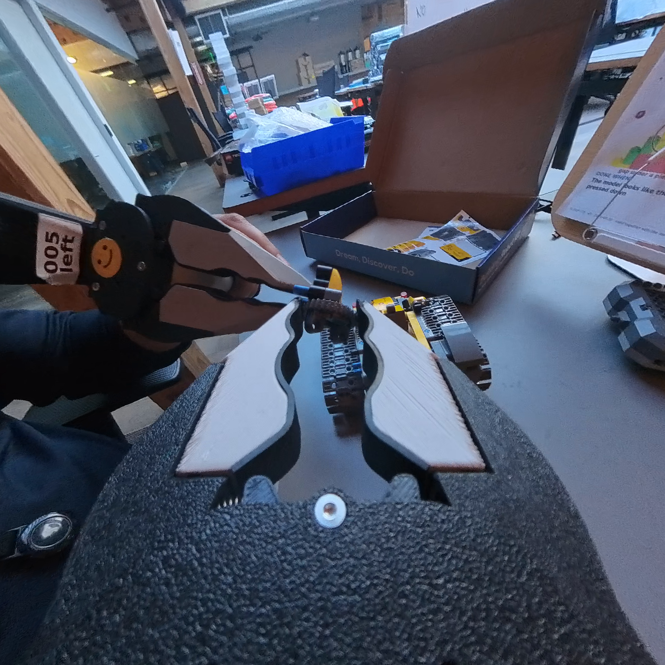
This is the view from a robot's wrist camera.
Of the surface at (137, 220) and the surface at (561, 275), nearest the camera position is the surface at (137, 220).
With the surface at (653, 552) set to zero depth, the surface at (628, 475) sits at 3 centimeters.
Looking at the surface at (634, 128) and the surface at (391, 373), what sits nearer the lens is the surface at (391, 373).
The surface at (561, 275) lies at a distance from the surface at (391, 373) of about 42 centimeters.
